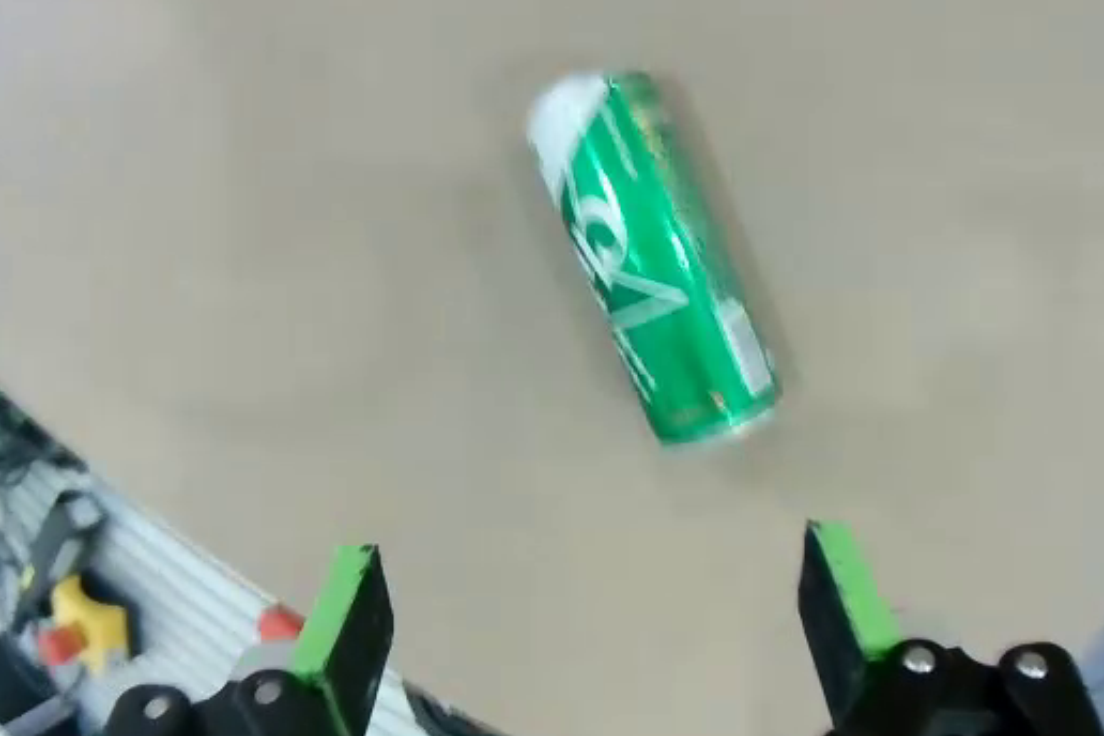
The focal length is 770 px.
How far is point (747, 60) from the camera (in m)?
0.29
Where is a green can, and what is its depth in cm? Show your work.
Pixel: (612, 165)
Endpoints: (575, 76), (729, 431)
Size in pixels = √((729 − 575)² + (431 − 76)²) = 387 px
Physical size ≈ 13.8 cm
Distance = focal length × physical size / size in pixels = 770 × 13.8 / 387 = 27.5 cm
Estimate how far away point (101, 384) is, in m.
0.46
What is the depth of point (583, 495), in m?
0.34
